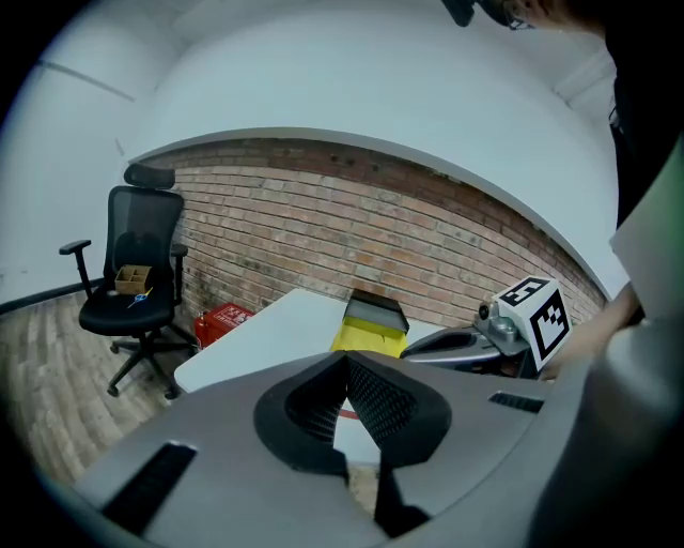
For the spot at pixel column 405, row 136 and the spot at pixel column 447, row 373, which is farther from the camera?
the spot at pixel column 405, row 136
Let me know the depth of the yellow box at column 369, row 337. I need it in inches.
18.7 inches
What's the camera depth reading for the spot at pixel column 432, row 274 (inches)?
27.1 inches
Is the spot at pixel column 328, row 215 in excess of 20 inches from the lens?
yes
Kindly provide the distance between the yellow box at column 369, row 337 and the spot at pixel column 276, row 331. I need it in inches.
10.7 inches
